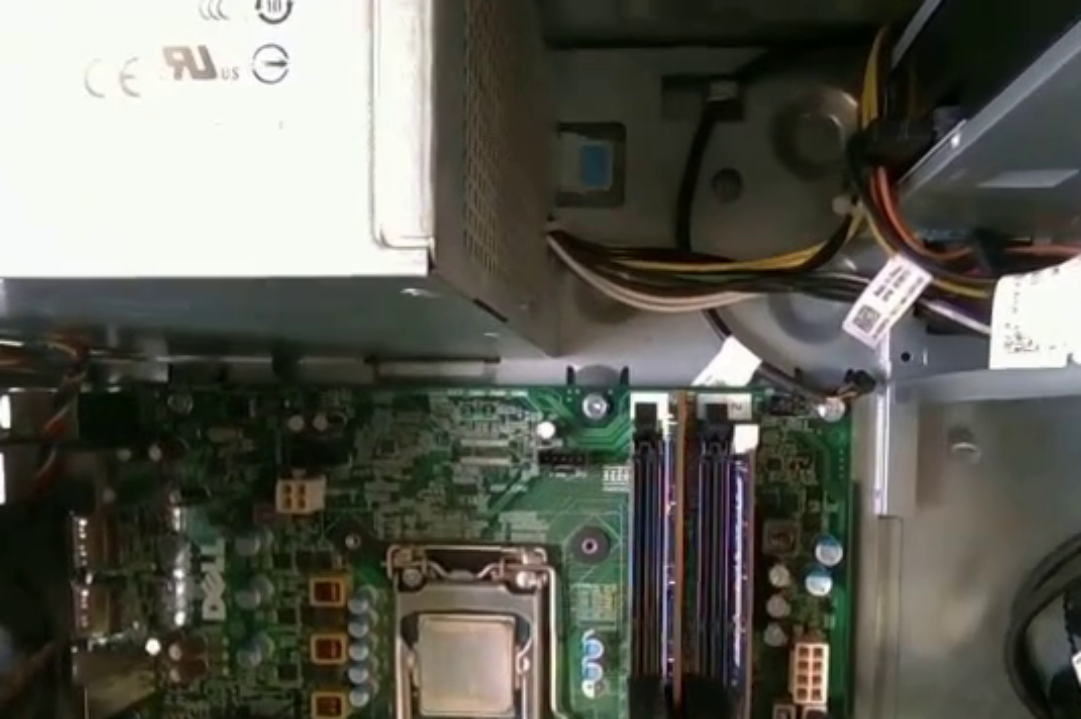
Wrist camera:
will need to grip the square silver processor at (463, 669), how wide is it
3.1 centimeters
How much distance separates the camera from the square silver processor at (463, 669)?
24.9 centimeters
